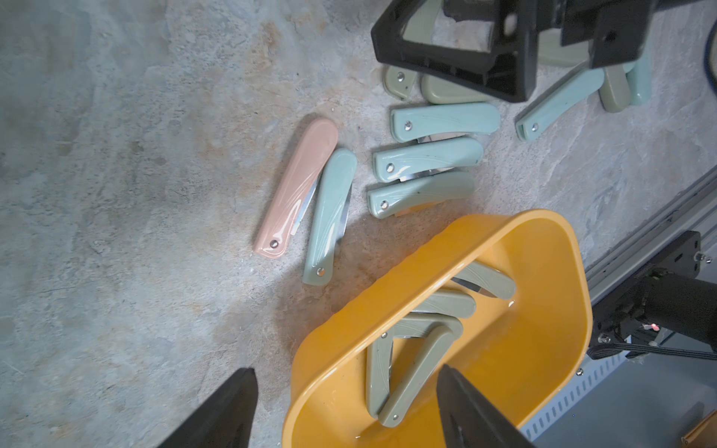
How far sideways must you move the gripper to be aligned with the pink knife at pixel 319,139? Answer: left: 20 mm
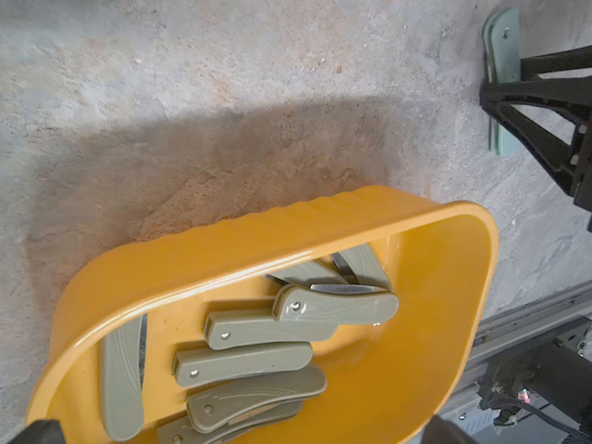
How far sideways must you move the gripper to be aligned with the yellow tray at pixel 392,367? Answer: right: 106 mm
